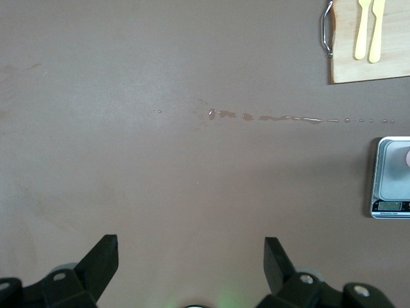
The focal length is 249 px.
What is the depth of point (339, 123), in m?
0.59
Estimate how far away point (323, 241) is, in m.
0.65
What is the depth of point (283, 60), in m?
0.57
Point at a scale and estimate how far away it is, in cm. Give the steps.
Position in the image: (392, 186)
Edges: (389, 136), (389, 218)
Size in the image = 218 − 136 = 82 px
Real size ≈ 20.4 cm
Distance from the camera = focal length × real size ÷ size in the image = 249 × 20.4 ÷ 82 = 61.9 cm
